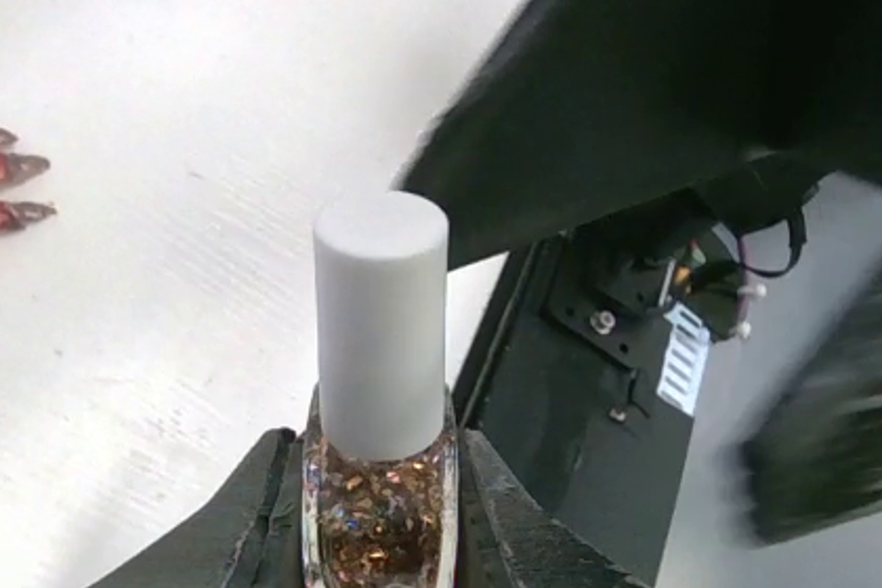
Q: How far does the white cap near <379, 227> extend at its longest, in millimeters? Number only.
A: 34
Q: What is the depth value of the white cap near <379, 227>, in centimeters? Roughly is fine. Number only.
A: 10
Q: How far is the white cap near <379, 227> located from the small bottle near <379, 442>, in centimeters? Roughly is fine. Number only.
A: 3
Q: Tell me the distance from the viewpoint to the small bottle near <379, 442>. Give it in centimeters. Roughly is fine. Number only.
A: 12
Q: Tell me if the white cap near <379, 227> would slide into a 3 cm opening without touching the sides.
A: Yes
